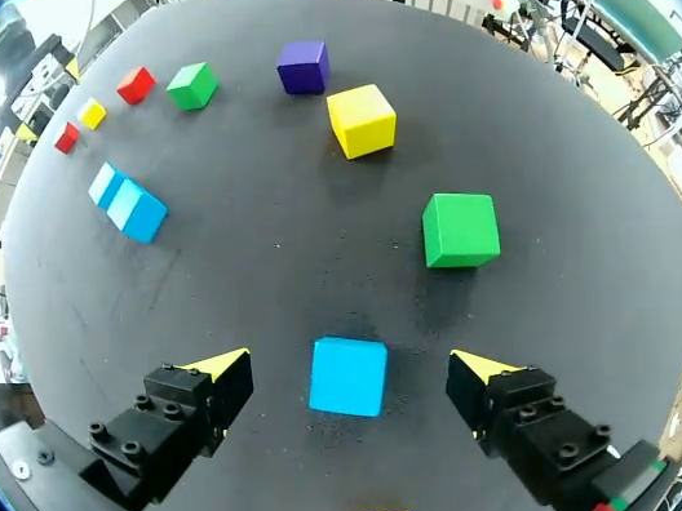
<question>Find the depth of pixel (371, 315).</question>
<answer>13.9 centimetres</answer>
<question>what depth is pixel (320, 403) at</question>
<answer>10.4 centimetres</answer>
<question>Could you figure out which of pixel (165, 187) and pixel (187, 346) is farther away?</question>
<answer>Pixel (165, 187)</answer>
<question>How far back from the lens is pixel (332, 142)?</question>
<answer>16.5 centimetres</answer>
